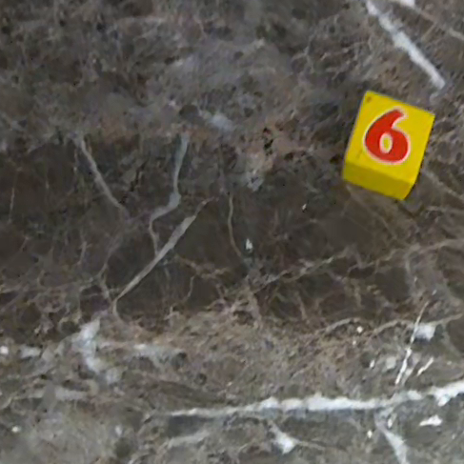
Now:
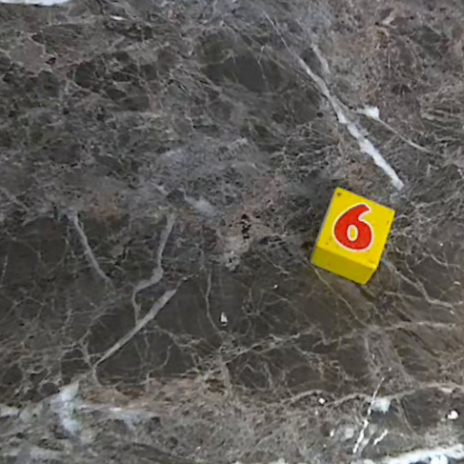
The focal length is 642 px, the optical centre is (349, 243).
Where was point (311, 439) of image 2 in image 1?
[349, 371]
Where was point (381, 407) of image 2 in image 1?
[425, 334]
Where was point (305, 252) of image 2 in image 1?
[335, 167]
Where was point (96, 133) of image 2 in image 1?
[97, 45]
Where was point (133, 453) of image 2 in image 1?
[161, 391]
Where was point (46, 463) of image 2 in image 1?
[72, 404]
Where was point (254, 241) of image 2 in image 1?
[278, 157]
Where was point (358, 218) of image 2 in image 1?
[392, 126]
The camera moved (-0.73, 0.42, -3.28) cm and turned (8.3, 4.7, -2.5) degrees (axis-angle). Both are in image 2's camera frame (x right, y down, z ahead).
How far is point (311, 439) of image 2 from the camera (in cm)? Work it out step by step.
In image 1: (349, 371)
Lens distortion: small, but non-square pixels can throw off triangulation
Estimated depth ≈ 28.4 cm
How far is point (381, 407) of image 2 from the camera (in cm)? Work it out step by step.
In image 1: (425, 334)
Lens distortion: small, but non-square pixels can throw off triangulation
Estimated depth ≈ 29.3 cm
